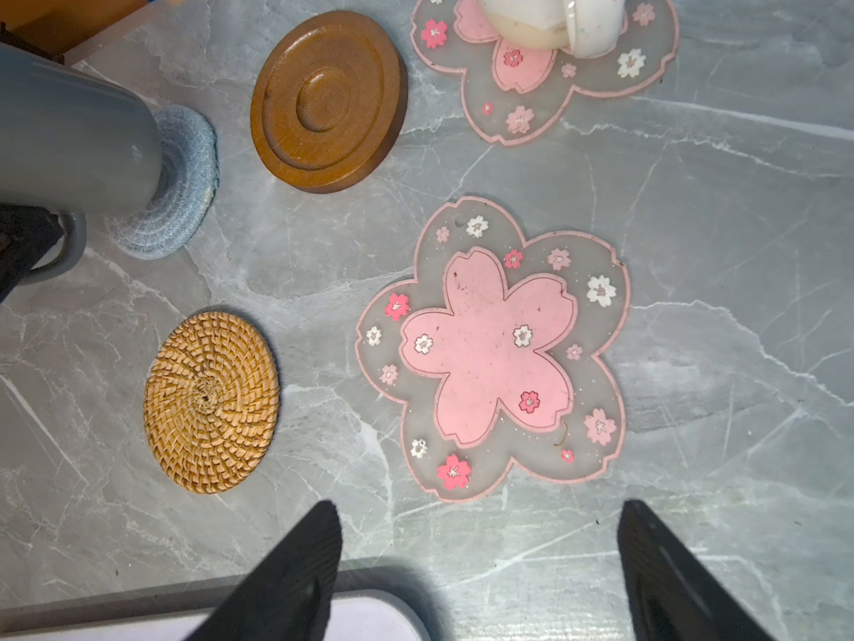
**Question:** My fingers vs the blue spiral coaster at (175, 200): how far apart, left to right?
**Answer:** Left by 21.8 centimeters

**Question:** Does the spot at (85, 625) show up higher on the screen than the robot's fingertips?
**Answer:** No

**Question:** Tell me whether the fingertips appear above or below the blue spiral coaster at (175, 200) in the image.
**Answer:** Below

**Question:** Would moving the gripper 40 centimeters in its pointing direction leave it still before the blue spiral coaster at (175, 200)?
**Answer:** No

